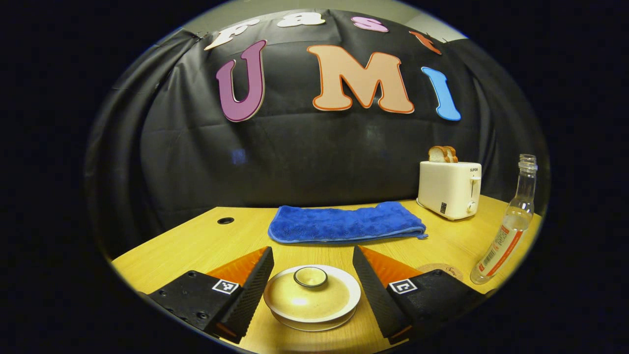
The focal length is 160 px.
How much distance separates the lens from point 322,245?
0.919ft

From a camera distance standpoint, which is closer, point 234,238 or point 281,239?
point 281,239

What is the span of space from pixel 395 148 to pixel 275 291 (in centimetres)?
49.4

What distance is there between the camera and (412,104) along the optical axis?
0.39m

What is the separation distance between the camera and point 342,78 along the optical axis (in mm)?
370

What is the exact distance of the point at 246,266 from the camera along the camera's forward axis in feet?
0.33

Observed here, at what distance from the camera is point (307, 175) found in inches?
19.21

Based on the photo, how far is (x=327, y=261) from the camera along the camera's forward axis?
225 millimetres

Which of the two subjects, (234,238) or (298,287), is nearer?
(298,287)

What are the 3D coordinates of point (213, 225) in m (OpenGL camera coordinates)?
(-0.290, -0.148, -0.371)

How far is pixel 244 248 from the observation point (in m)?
0.27

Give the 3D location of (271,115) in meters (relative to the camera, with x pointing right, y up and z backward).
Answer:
(-0.130, 0.226, -0.430)

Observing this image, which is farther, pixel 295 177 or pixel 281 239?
pixel 295 177

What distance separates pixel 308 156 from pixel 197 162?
0.43 m

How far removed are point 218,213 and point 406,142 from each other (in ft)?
2.26

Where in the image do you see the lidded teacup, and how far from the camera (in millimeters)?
[312,297], 92 millimeters

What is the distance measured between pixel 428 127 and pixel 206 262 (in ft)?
2.38

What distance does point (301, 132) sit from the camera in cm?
44.1
